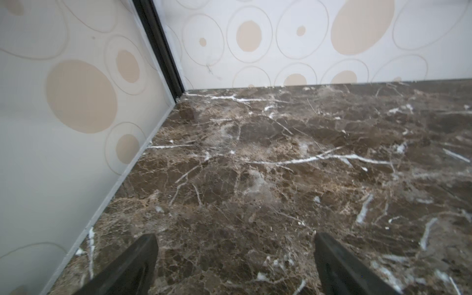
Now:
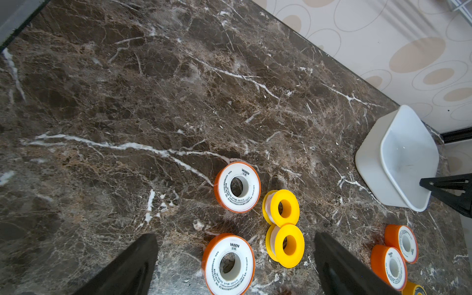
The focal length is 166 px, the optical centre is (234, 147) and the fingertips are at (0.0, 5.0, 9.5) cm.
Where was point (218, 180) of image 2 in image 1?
out of view
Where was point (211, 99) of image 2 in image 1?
[288, 204]
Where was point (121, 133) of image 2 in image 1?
out of view
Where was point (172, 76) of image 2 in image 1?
[233, 193]
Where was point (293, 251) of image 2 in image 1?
out of view
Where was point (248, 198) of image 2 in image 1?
out of view
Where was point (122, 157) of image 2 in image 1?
out of view
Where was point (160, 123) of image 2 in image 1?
[230, 270]
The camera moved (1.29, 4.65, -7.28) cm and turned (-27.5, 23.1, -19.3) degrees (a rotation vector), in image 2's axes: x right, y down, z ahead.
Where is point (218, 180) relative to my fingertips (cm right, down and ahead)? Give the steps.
Match in image 1: out of view, so can't triangulate
Depth ≈ 24.5 cm
Right of the camera ≈ -2.4 cm
Down from the camera ≈ 4.6 cm
Offset = (right, down, depth) - fingertips = (-2.4, 4.6, 24.5) - (0.0, 5.0, 9.5) = (-2.4, -0.4, 15.0) cm
Would the fingertips close on that exact spot? no
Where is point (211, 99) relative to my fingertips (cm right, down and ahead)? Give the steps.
Match in image 1: (288, 204)
Lens distortion: small, but non-square pixels can throw off triangulation
Depth ≈ 29.7 cm
Right of the camera ≈ -4.2 cm
Down from the camera ≈ -8.0 cm
Offset = (right, down, depth) - fingertips = (-4.2, -8.0, 29.7) - (0.0, 5.0, 9.5) = (-4.2, -13.0, 20.2) cm
Would the fingertips close on that exact spot? no
